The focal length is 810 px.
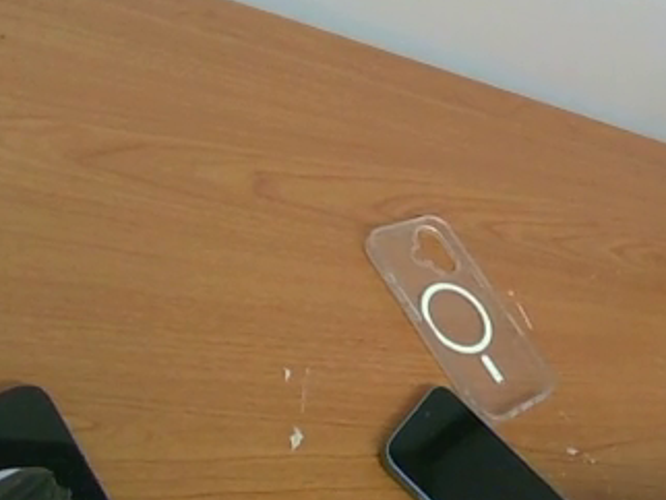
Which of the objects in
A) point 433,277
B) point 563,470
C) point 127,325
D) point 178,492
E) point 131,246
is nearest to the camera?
point 178,492

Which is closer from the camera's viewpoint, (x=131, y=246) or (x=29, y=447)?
(x=29, y=447)

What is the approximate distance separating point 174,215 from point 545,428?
26.6cm

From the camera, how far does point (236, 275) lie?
18.93 inches

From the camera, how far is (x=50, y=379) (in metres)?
0.394

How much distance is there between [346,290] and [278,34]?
0.249 metres

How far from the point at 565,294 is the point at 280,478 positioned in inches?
11.68

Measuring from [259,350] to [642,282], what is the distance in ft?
1.233

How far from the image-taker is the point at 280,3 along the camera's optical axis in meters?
0.675

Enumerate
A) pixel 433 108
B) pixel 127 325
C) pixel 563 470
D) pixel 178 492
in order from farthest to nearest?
pixel 433 108, pixel 563 470, pixel 127 325, pixel 178 492

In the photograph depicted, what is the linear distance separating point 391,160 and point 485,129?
134mm

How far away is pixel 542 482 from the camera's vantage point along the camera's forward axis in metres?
0.473

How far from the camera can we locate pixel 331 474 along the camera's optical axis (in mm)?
426

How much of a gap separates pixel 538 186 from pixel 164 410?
40.7 cm

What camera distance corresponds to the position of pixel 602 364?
579 mm

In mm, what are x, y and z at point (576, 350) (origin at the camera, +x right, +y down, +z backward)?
(177, 73, -575)

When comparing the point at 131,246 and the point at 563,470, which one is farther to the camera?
the point at 563,470

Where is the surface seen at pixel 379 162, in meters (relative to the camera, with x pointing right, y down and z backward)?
(0.036, -0.066, -0.609)

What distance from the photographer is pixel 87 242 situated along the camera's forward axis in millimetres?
450

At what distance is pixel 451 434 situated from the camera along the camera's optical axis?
46.6 cm

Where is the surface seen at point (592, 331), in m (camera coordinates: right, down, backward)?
(0.197, 0.062, -0.598)

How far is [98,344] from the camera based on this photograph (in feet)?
1.363

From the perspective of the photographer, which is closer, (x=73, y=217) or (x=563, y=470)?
(x=73, y=217)
